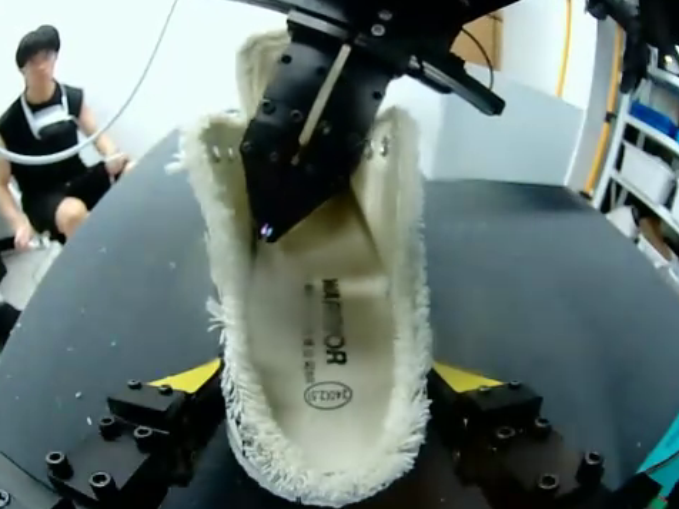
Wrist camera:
**Give the 3D distance separating pixel x=288, y=263 and pixel x=304, y=79.
A: 0.045 m B: 0.025 m C: 0.082 m D: 0.013 m**
C: 0.082 m

**Less than 0.06 m between the lens and pixel x=330, y=127?
A: Yes B: No**
B: No

**How distant is pixel x=271, y=124 from pixel x=330, y=127?
A: 0.011 m B: 0.022 m C: 0.003 m D: 0.005 m**
B: 0.022 m

**What's the depth to pixel x=477, y=96?
A: 0.074 m B: 0.151 m C: 0.106 m D: 0.052 m**
C: 0.106 m

**For this image, determine the depth of pixel x=119, y=382.
A: 0.110 m B: 0.200 m**
A: 0.110 m

**What is the distance between pixel x=401, y=121 and pixel x=119, y=382, measured point to point?
A: 0.122 m B: 0.177 m**
B: 0.177 m

